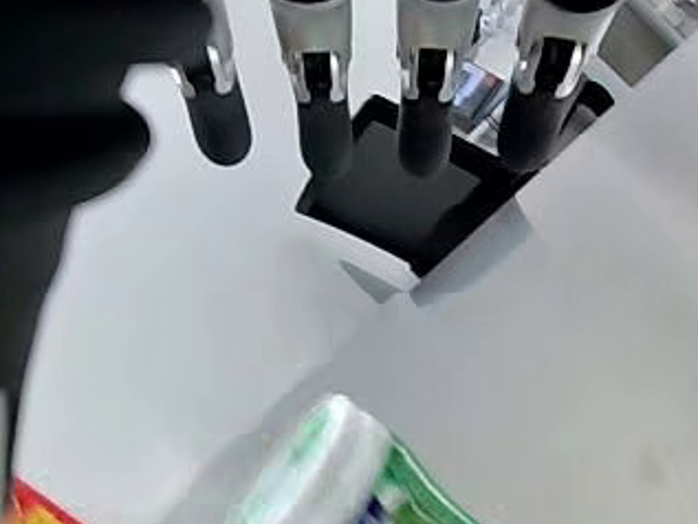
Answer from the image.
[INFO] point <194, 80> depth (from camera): 18.4 centimeters.
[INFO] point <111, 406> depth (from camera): 74.1 centimeters.
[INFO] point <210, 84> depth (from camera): 18.7 centimeters.
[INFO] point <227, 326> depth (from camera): 81.0 centimeters.
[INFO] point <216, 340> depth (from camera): 80.1 centimeters.
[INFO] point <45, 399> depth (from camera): 71.9 centimeters.
